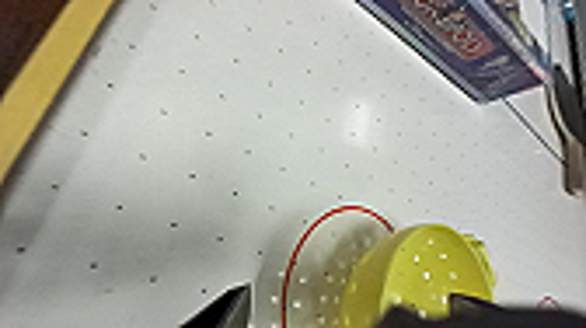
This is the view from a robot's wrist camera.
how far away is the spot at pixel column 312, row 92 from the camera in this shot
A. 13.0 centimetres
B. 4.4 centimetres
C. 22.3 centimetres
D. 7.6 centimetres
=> C. 22.3 centimetres
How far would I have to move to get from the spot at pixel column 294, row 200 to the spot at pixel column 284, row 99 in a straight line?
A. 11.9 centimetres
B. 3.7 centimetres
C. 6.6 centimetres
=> C. 6.6 centimetres
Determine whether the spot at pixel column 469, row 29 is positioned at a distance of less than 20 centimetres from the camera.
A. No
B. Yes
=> A. No
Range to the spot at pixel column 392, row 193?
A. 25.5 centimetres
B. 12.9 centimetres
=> A. 25.5 centimetres
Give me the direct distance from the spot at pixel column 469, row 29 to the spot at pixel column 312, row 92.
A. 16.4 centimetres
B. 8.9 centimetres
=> A. 16.4 centimetres
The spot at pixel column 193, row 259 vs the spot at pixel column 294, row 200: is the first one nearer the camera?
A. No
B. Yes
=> B. Yes
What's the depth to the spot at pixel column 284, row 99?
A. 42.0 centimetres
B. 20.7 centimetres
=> B. 20.7 centimetres
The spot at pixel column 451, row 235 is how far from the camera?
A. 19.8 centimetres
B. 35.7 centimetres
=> A. 19.8 centimetres
